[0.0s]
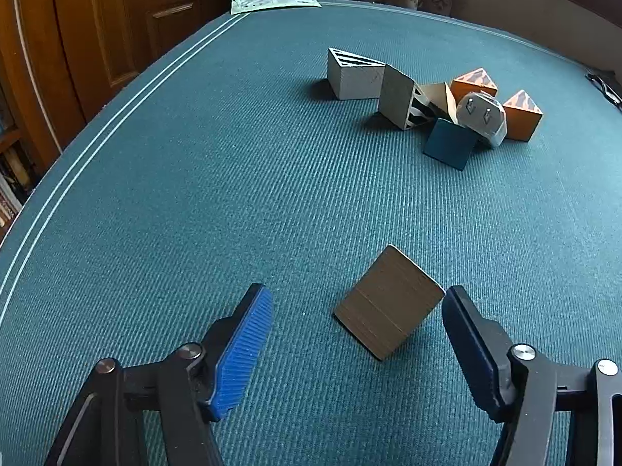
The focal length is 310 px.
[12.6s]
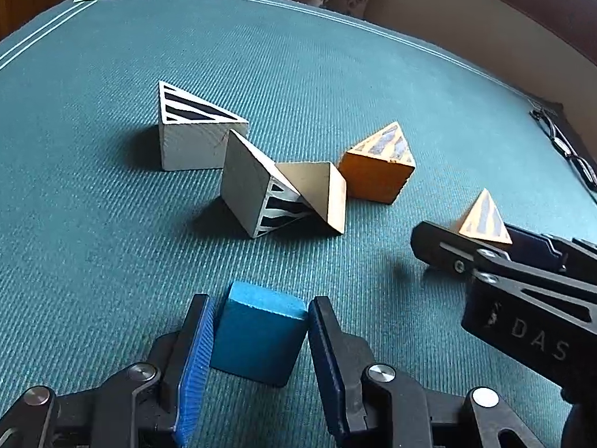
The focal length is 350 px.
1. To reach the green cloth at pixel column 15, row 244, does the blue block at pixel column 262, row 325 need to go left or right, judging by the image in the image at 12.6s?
left
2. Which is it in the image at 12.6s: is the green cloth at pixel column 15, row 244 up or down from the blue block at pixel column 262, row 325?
up
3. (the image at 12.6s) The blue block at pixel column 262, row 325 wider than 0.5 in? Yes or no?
yes
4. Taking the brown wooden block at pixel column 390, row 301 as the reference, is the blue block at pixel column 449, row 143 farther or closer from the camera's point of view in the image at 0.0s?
farther
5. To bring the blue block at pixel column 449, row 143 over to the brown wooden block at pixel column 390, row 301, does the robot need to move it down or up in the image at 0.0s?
down
